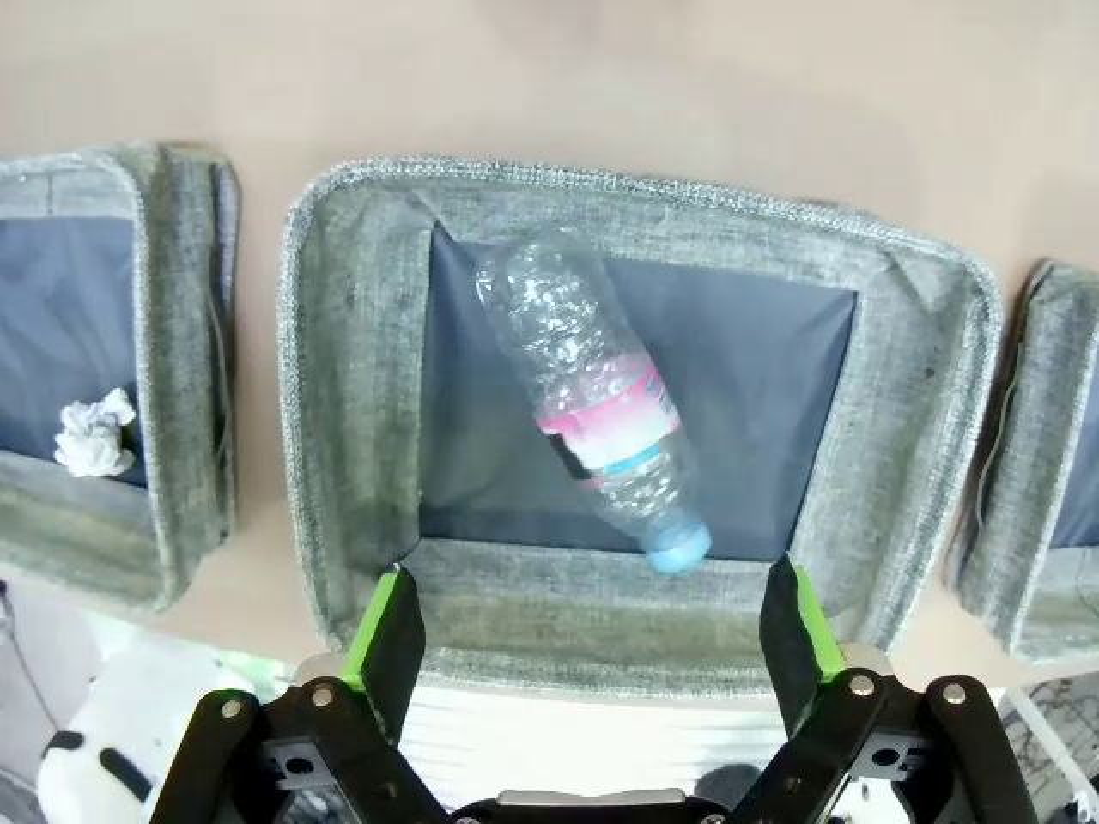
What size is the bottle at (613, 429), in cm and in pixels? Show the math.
Real size ≈ 16.7 cm
Opposite edges: (521, 239), (681, 570)
Apparent size = sqrt((681 - 521)^2 + (570 - 239)^2) = 368 px
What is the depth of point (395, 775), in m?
0.08
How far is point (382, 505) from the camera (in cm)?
31.2
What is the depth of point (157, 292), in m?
0.21
